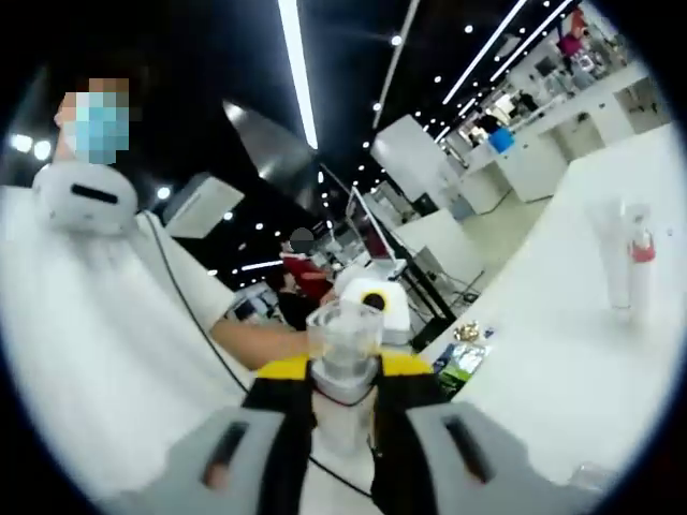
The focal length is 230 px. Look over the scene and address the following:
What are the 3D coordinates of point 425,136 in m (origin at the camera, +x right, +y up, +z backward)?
(1.758, 2.588, -4.199)

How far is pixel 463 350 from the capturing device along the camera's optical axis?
39.0 cm

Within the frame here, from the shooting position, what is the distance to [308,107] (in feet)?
7.056

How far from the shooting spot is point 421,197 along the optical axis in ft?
15.097

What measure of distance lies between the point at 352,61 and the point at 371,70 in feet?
1.568

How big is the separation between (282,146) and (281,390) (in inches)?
23.46

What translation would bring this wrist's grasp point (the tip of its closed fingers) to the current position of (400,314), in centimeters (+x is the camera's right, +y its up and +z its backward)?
(4.1, 0.0, -7.3)

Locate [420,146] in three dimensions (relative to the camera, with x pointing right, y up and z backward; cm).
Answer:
(160.2, 232.0, -420.5)

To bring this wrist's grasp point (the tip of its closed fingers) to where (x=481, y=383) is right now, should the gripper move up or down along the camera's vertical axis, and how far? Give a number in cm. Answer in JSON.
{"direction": "down", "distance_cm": 16.1}

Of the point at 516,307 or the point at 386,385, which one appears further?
the point at 516,307

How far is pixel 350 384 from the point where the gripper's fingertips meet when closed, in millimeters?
40

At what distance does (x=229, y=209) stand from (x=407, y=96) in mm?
4031

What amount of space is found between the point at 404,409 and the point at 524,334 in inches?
15.01

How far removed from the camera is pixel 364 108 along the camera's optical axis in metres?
3.414

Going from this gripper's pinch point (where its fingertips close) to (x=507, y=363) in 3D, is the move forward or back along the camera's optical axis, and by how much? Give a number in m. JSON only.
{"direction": "forward", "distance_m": 0.144}

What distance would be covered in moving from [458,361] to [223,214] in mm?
3184

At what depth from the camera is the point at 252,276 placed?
18.848ft

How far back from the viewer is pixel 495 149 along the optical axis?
2256 millimetres

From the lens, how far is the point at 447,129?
196.88 inches

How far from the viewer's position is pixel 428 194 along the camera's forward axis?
4257mm

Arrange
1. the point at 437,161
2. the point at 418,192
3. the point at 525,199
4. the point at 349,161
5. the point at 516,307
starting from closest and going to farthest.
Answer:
the point at 516,307 → the point at 525,199 → the point at 437,161 → the point at 418,192 → the point at 349,161

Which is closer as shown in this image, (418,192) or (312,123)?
(312,123)

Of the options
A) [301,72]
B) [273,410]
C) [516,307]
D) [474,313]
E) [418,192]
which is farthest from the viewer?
[418,192]

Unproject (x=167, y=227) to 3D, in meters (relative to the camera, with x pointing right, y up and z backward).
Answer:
(-2.068, 0.319, -2.018)

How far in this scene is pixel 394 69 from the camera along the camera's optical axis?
253.3cm

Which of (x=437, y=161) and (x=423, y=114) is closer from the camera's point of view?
(x=437, y=161)

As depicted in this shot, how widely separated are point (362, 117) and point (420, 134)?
4.702 ft
